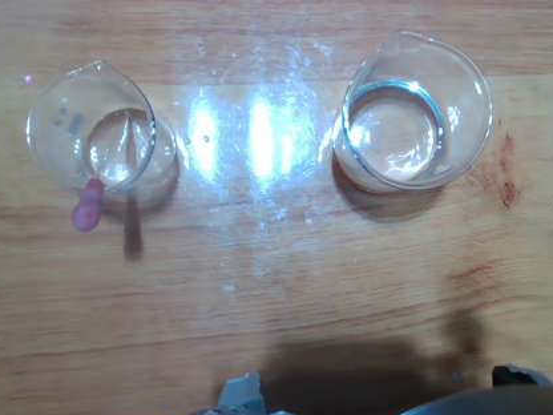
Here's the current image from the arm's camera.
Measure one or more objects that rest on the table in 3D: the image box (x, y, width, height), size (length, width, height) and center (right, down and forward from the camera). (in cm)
clear glass beaker: [334, 32, 158, 161], [10.7, 9.2, 9.6], [8.9, -5.8, 38.1] cm

